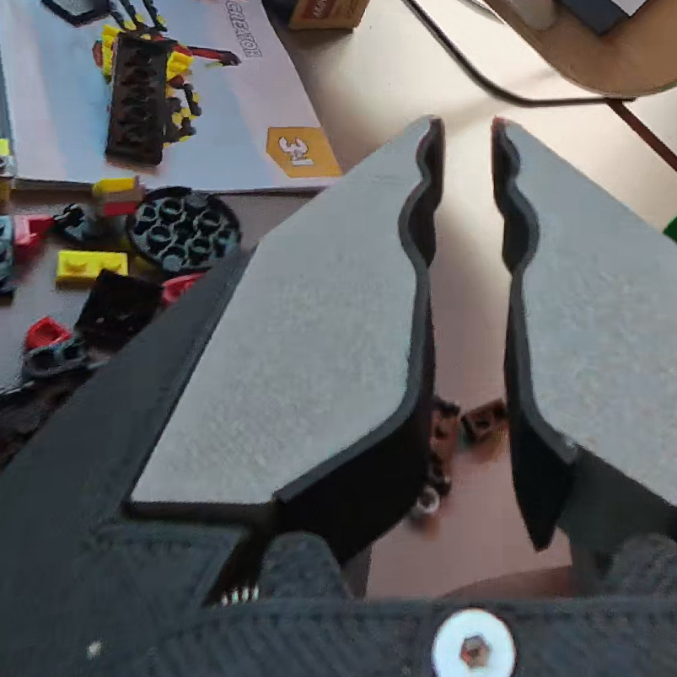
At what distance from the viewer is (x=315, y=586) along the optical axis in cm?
6.5

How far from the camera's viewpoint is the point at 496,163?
0.12 meters

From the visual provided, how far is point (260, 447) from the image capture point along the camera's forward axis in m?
0.08

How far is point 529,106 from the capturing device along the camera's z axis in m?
0.34

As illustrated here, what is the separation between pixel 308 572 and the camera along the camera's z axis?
65mm

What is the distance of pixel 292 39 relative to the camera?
0.974 feet

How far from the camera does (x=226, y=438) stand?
77mm

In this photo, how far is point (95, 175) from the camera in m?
0.21

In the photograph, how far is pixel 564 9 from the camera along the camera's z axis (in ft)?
0.87
